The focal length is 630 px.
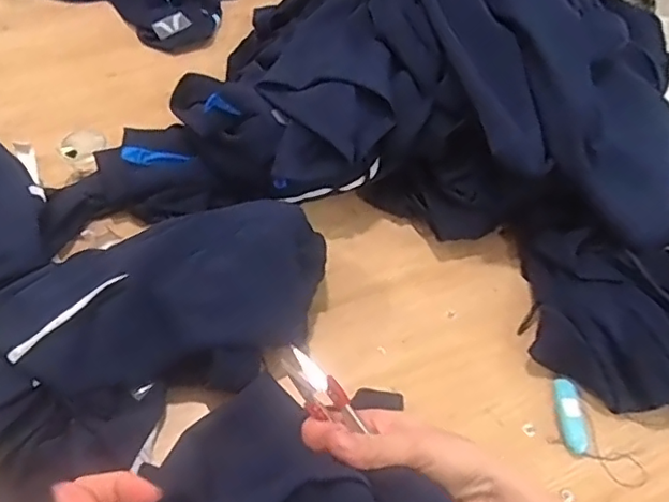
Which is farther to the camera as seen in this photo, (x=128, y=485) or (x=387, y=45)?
(x=387, y=45)

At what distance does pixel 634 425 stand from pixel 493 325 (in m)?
0.145

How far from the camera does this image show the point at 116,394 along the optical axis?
21.26 inches

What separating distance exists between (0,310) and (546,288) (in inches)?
20.84

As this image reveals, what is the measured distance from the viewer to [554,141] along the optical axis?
0.619 metres

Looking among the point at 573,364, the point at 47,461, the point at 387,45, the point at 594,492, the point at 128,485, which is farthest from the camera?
the point at 387,45

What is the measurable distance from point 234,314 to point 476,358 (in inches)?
9.43

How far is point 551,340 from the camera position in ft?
2.025

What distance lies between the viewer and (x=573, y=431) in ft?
1.889

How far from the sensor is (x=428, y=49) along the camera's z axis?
0.652 m

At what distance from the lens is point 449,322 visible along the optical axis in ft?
2.129

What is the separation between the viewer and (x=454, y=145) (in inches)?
25.69

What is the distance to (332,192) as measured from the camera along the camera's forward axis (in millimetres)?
695

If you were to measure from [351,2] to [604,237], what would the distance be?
378 mm

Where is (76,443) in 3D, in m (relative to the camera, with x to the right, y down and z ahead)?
(-0.222, 0.166, 0.513)

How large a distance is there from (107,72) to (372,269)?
0.488m

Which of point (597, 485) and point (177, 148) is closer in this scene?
point (597, 485)

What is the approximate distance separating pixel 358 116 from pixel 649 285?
0.309 metres

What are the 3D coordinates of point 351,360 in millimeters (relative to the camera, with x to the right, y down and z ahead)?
(14, 108, 619)

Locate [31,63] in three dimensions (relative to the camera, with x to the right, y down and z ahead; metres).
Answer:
(-0.438, -0.271, 0.857)

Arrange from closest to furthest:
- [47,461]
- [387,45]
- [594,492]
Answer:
[47,461] → [594,492] → [387,45]

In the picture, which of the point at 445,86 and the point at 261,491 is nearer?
the point at 261,491

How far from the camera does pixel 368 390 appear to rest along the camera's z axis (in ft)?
1.870
